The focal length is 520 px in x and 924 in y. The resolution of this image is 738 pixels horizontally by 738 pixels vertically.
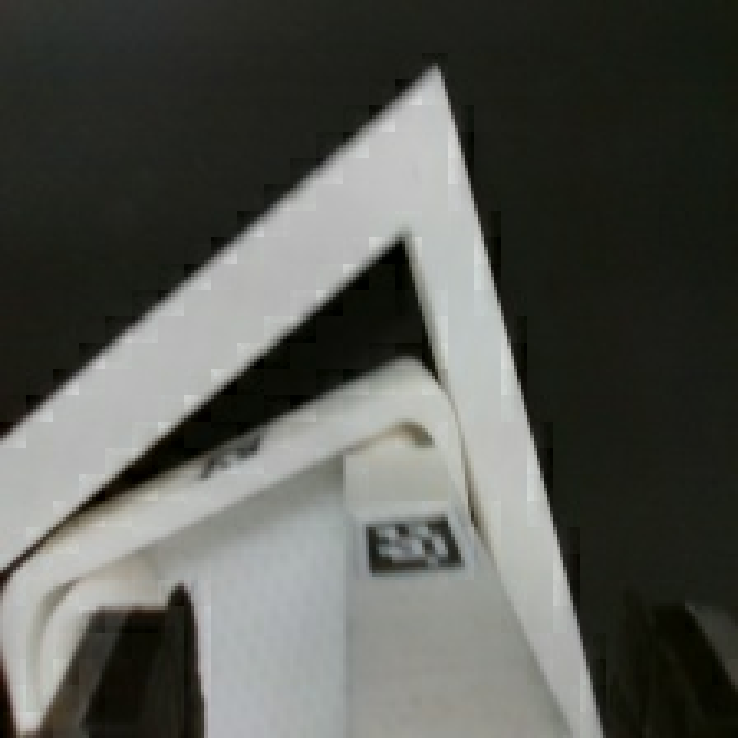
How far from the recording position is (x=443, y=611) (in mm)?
92

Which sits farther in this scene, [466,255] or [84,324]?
[84,324]

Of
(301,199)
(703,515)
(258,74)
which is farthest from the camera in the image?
(703,515)

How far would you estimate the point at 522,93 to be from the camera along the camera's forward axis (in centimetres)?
18.8

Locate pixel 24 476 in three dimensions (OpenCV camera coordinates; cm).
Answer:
(-10.9, 2.0, 16.3)

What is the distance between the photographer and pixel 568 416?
0.198 meters

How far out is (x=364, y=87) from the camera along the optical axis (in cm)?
18.5

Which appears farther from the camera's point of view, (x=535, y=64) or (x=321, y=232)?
(x=535, y=64)

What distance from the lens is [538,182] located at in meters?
0.191

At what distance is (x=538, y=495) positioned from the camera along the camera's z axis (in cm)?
17.1

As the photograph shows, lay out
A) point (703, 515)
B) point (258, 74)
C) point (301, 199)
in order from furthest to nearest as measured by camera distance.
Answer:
point (703, 515) > point (258, 74) > point (301, 199)

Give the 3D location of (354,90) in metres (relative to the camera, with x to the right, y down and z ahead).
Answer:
(-0.007, -0.055, 0.185)

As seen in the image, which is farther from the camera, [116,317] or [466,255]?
[116,317]

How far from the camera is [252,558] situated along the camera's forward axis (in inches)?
7.67

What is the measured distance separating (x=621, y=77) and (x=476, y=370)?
0.085 metres

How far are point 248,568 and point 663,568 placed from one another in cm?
16.1

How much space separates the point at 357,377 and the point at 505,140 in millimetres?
73

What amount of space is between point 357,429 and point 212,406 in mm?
59

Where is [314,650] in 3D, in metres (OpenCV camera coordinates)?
(-0.023, 0.062, 0.199)

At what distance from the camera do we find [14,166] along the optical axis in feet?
0.595

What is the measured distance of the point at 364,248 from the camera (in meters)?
0.163

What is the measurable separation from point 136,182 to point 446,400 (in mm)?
116

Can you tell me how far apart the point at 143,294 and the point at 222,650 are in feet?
0.261
